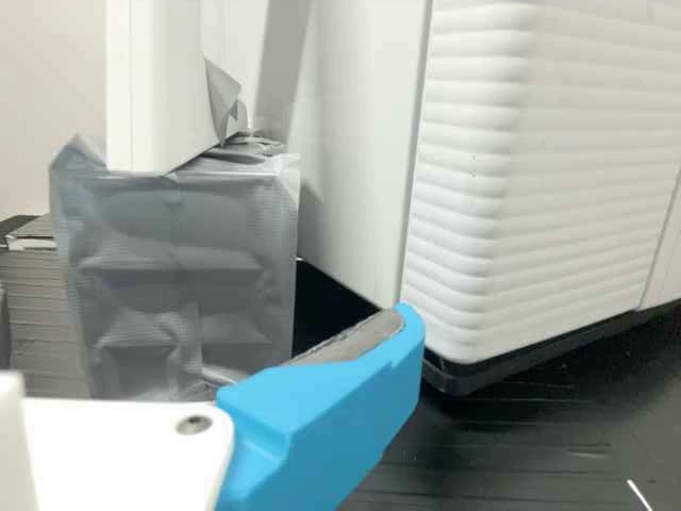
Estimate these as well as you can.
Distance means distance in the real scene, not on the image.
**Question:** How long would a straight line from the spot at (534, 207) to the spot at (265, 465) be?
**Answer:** Around 141 millimetres

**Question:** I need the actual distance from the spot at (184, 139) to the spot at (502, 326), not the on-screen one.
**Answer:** Around 145 millimetres

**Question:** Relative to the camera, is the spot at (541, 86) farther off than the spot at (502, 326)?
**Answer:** No

